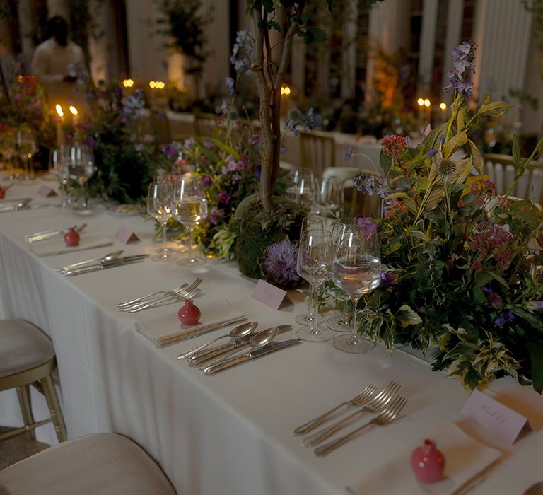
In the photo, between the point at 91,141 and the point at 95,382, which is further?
the point at 91,141

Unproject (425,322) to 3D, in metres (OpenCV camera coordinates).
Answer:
(0.30, 0.15, 1.11)

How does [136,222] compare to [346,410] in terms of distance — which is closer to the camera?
[346,410]

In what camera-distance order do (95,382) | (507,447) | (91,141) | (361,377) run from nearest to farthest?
1. (507,447)
2. (361,377)
3. (95,382)
4. (91,141)

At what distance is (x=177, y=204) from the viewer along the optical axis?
1631mm

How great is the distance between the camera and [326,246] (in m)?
1.20

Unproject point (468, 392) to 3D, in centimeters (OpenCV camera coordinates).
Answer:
(35, 26, 103)

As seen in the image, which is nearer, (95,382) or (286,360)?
(286,360)

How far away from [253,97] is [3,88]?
3.97 metres

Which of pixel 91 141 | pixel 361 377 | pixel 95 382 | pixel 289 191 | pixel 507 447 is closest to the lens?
pixel 507 447

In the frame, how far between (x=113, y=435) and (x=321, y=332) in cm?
54

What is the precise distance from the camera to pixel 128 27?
10422 millimetres

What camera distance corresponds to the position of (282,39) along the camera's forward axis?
1495 mm

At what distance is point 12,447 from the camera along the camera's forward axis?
2176mm

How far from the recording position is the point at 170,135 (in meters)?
5.52

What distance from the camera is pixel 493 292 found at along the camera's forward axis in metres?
1.05

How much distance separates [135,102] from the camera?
7.54 ft

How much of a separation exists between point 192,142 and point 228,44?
785 cm

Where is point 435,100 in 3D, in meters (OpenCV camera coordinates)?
(1.83, -1.63, 6.39)

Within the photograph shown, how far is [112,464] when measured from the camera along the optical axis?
1.24m

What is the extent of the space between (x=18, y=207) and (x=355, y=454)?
6.45ft

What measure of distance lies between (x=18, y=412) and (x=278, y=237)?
1.33 meters

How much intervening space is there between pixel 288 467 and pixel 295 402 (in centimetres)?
15
